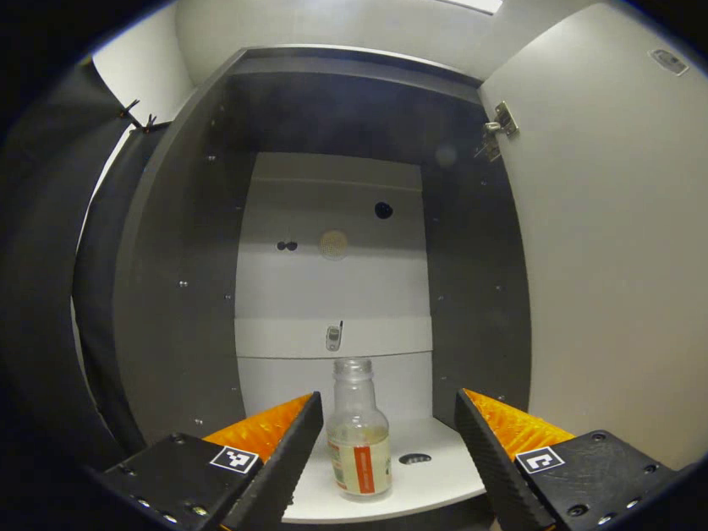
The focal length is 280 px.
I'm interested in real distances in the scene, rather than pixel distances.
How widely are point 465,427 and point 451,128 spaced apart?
455 mm

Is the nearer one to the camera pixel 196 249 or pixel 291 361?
pixel 196 249

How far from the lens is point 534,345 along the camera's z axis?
20.8cm

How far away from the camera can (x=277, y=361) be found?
0.42 metres

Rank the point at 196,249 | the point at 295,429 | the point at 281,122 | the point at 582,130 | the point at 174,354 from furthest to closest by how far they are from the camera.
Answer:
the point at 281,122, the point at 196,249, the point at 174,354, the point at 582,130, the point at 295,429

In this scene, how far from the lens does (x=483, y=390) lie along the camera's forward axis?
0.933ft

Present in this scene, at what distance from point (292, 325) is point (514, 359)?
344mm

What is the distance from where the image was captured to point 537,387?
0.19 m

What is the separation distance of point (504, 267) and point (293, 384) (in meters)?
0.39

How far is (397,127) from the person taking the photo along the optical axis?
1.309 feet

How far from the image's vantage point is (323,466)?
0.919 ft

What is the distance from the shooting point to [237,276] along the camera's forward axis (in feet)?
1.45

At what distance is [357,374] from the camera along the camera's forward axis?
0.734 feet

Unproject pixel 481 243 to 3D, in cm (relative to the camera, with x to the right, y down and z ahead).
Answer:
(16.2, -3.3, 31.6)

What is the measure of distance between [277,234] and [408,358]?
0.35m

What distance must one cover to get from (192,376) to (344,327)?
276 mm

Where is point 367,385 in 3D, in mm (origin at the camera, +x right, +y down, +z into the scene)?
(9, 124, 225)

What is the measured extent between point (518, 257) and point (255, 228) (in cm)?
42.0

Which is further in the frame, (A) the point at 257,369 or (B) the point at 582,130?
(A) the point at 257,369

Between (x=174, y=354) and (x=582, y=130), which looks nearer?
(x=582, y=130)

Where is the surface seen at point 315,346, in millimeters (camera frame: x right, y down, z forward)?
(-70, 155, 441)

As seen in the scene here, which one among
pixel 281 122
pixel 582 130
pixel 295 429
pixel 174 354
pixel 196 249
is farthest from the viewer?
pixel 281 122

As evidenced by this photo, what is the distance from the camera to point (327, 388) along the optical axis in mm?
428
